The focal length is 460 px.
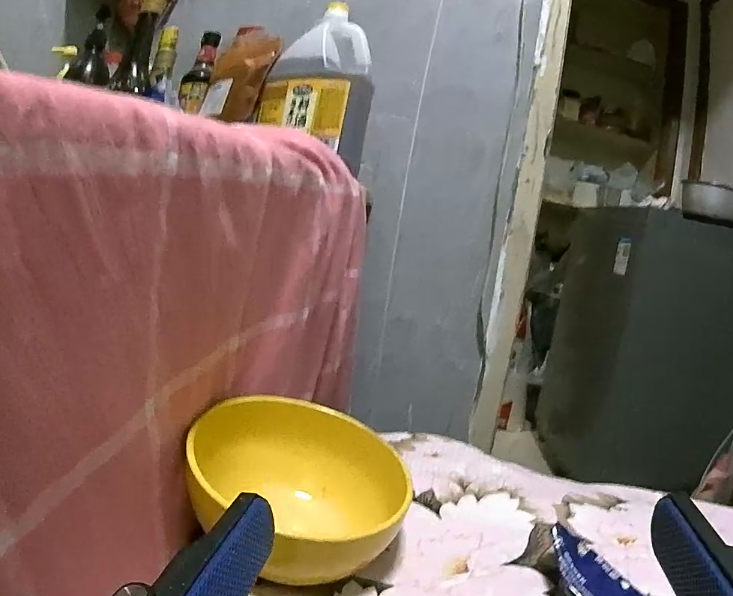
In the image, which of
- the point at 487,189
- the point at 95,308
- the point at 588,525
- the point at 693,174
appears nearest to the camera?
the point at 95,308

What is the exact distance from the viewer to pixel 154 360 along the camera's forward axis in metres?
0.193

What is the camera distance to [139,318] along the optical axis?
17.4cm

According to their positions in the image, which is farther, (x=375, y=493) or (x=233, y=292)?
(x=375, y=493)

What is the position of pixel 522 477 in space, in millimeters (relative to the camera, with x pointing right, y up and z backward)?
(123, -144, -334)

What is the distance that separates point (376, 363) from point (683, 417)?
35.34 inches

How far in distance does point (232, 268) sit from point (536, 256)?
4.875 ft

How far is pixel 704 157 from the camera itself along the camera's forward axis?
56.81 inches

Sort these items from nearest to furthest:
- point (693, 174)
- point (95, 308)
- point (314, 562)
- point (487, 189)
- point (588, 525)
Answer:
1. point (95, 308)
2. point (314, 562)
3. point (588, 525)
4. point (487, 189)
5. point (693, 174)

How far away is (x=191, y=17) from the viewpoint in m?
0.679

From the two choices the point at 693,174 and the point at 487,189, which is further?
the point at 693,174

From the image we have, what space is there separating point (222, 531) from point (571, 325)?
4.632ft

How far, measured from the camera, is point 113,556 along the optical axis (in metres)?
0.164

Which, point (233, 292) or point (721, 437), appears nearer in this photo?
point (233, 292)

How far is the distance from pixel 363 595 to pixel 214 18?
849 mm

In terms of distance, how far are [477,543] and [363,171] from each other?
1.783 ft

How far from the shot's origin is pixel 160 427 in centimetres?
20.7

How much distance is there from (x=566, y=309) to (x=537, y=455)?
0.507 meters

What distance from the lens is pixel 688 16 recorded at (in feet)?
4.819

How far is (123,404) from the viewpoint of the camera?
0.560 ft

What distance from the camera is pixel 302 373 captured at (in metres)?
0.428

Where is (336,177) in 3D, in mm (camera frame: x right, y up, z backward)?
(-31, 111, -417)

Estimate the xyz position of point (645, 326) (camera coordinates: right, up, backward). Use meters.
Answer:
(0.673, -0.053, -0.972)
